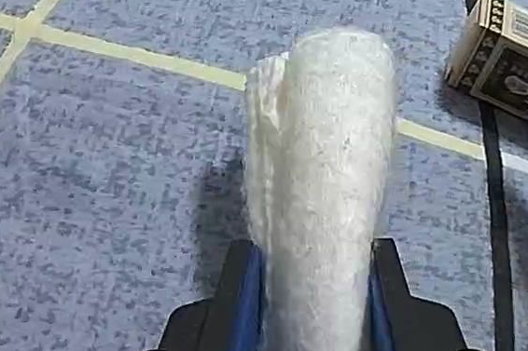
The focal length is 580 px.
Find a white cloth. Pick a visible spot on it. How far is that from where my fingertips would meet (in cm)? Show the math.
Where the fingertips would meet: at (314, 257), depth ≈ 13.1 cm
White cloth: at (319, 100), depth ≈ 12.8 cm
Ahead = object depth - fingertip depth = 12.8 - 13.1 = -0.3 cm
Right of the fingertips ≈ 0.1 cm
Down from the fingertips ≈ -3.7 cm
Distance = sqrt(ahead^2 + right^2 + down^2) = sqrt((-0.3)^2 + 0.1^2 + (-3.7)^2) = 3.7 cm
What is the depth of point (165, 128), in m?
0.17
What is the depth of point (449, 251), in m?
0.16
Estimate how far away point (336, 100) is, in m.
0.13
